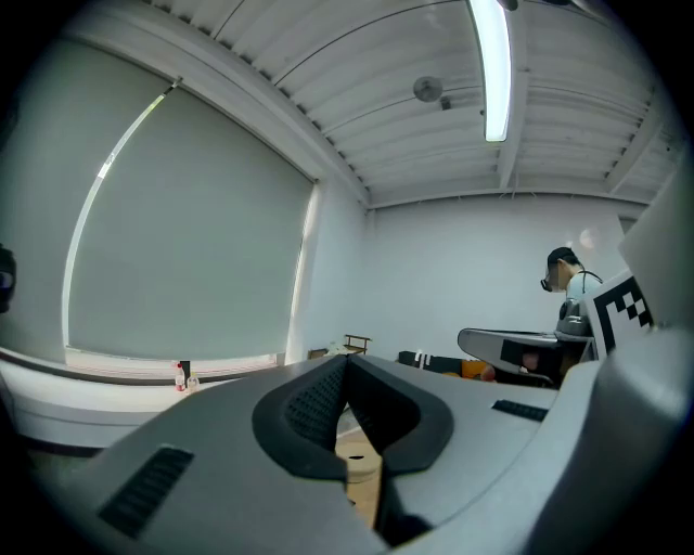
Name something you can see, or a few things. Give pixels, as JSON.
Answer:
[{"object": "table", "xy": [362, 490]}]

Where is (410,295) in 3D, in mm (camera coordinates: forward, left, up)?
(2369, -942, -273)

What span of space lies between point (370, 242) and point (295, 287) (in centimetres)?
164.1

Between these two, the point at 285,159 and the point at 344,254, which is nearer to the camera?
the point at 285,159

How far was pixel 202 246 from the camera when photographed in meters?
1.011

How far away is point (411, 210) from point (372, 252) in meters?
0.996

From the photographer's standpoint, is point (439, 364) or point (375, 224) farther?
point (375, 224)

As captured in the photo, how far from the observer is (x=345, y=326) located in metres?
2.315

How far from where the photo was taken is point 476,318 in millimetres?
1846

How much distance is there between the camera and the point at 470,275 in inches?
78.44

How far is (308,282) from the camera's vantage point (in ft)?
5.709

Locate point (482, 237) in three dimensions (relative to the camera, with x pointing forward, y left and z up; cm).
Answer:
(197.4, -196.0, 57.6)

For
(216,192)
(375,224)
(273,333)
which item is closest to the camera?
(216,192)

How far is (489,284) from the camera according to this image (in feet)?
6.016

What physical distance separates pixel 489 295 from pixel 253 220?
9.671ft

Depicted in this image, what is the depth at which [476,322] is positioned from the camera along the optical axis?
1.833 m

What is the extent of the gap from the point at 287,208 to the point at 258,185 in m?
0.408

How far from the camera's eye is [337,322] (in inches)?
84.77
